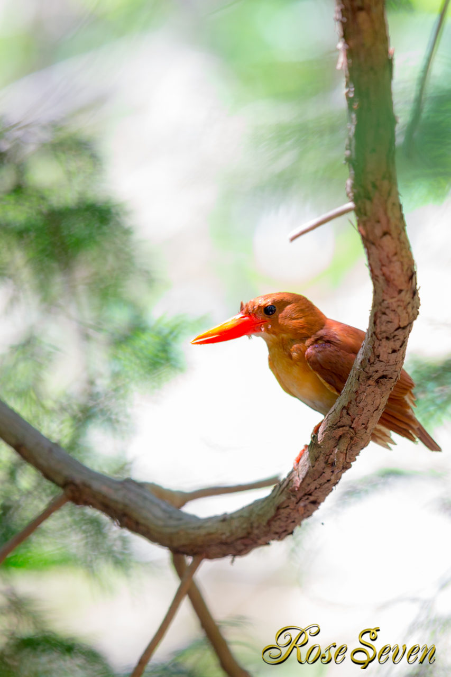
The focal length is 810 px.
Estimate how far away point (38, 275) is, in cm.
76.3
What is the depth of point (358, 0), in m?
0.363
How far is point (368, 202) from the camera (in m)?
0.384
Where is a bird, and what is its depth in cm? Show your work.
Location: (317, 359)
Endpoints: (240, 308), (441, 450)
Span in the image = √((441 − 240)² + (450 − 308)²) = 246 px
True span ≈ 17.8 cm
Distance from the camera = focal length × true span / span in the image = 810 × 17.8 / 246 = 58.6 cm
